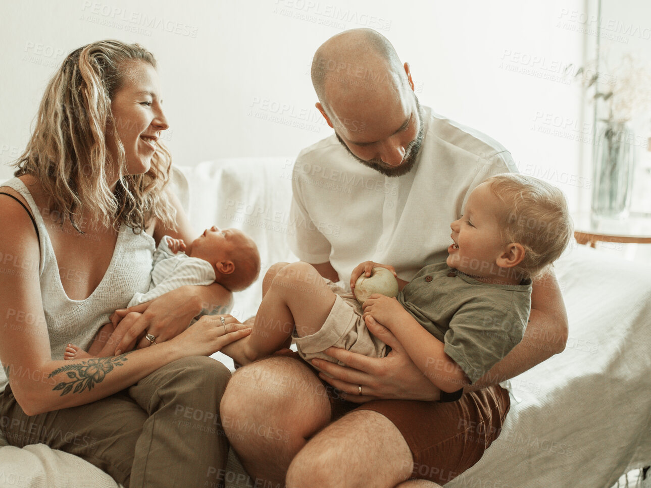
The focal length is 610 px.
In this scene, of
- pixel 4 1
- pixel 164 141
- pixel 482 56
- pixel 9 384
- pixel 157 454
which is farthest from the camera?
pixel 482 56

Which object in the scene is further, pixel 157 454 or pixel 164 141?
pixel 164 141

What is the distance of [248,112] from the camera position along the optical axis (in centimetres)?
268

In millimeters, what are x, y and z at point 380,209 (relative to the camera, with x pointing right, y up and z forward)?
(141, 90, 1606)

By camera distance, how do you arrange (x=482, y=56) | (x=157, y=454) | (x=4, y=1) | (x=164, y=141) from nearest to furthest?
(x=157, y=454) → (x=4, y=1) → (x=164, y=141) → (x=482, y=56)

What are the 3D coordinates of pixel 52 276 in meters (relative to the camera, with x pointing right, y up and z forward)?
(-0.62, -0.07, 1.35)

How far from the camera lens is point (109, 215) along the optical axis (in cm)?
151

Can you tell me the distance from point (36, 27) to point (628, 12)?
306cm

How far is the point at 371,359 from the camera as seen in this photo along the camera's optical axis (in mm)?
1254

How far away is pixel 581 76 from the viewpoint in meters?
3.70

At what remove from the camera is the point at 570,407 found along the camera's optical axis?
1674mm

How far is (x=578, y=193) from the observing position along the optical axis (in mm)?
4027

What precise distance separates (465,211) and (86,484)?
951mm

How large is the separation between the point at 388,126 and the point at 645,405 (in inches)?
43.7

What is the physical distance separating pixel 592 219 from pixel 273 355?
1.98 m

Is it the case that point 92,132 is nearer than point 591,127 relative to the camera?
Yes

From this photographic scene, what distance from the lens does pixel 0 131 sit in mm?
2108

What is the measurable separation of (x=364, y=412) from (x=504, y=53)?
2.79 m

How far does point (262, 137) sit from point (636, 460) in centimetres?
187

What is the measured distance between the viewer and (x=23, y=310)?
124 centimetres

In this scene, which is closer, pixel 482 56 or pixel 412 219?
pixel 412 219

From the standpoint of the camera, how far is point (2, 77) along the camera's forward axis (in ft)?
6.82

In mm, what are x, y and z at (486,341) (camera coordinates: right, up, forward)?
(305, -186, 1193)
